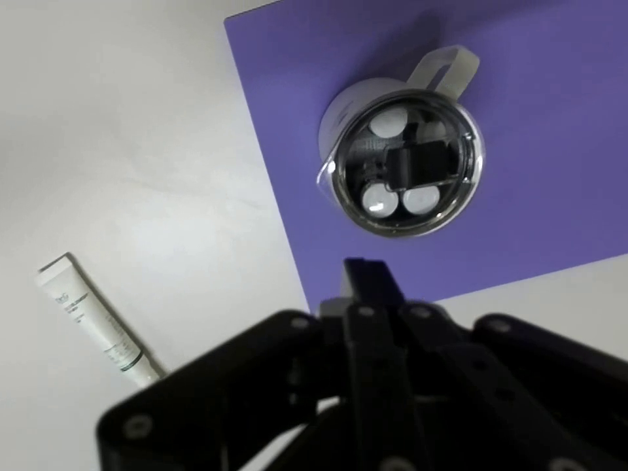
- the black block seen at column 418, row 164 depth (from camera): 0.277 m
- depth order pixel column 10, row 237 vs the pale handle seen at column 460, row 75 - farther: pixel column 10, row 237
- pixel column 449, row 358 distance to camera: 0.102 m
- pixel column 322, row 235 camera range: 0.390 m
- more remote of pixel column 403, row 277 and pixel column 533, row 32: pixel column 403, row 277
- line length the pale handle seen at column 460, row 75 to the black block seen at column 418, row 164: 0.055 m
